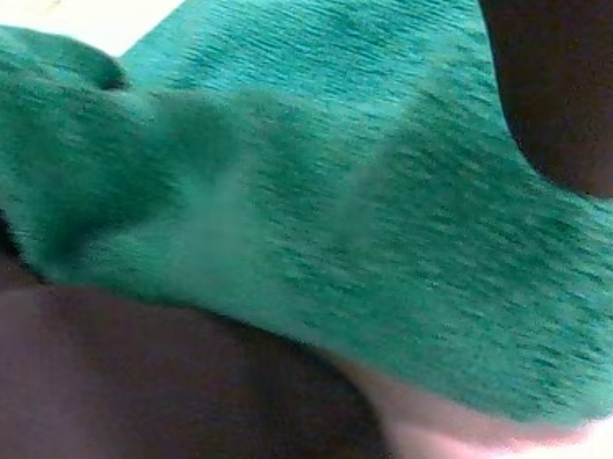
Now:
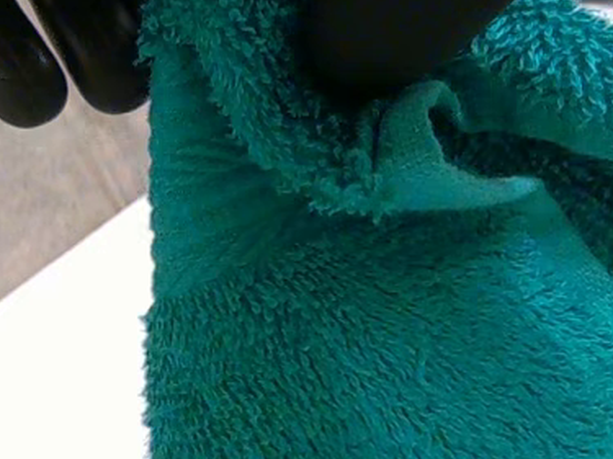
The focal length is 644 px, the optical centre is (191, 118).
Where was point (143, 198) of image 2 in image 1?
out of view
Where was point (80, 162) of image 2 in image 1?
out of view
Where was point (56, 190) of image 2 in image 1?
out of view
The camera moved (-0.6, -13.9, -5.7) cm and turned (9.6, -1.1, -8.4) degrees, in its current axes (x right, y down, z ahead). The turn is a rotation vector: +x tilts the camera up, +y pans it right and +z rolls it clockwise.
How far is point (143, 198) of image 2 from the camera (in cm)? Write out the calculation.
In image 1: out of view, so can't triangulate
Depth ≈ 72.0 cm
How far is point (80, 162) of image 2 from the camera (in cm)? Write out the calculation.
In image 1: out of view, so can't triangulate
Depth ≈ 68.9 cm
